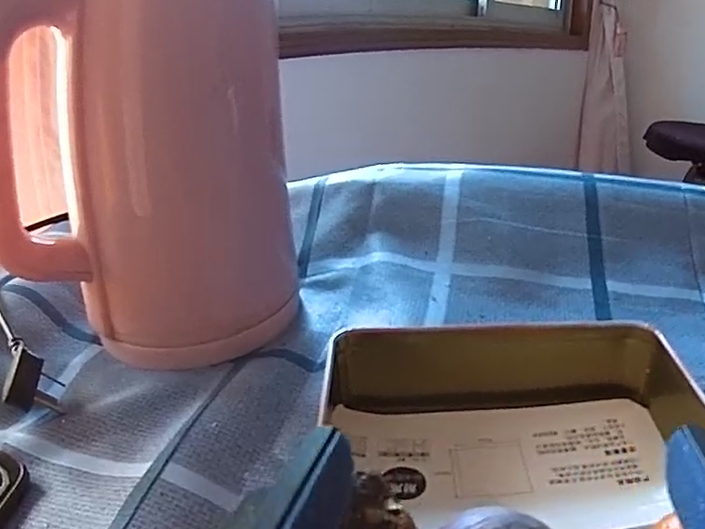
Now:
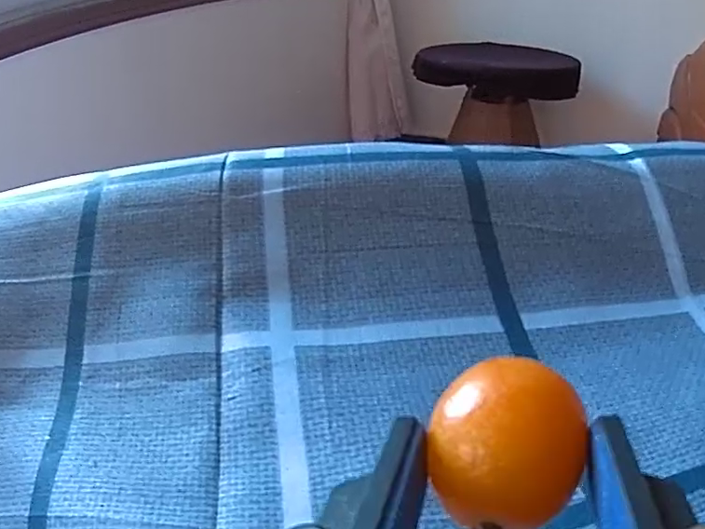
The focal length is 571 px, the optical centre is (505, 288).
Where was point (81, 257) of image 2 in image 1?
[591, 225]
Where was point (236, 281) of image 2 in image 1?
[703, 263]
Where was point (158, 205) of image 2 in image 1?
[645, 205]
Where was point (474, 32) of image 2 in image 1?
[697, 112]
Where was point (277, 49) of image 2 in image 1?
[526, 101]
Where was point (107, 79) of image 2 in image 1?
[388, 98]
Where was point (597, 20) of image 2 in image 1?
out of view
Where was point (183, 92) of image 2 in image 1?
[447, 124]
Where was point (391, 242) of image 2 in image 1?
out of view
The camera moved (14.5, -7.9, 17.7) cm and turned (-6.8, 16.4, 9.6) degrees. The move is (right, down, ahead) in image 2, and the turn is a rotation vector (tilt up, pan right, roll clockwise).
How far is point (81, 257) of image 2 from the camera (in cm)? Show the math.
In image 1: (591, 225)
Lens distortion: too large to triangulate
Depth by eye ≈ 22.7 cm
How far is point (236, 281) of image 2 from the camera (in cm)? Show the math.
In image 1: (703, 263)
Lens distortion: too large to triangulate
Depth by eye ≈ 24.7 cm
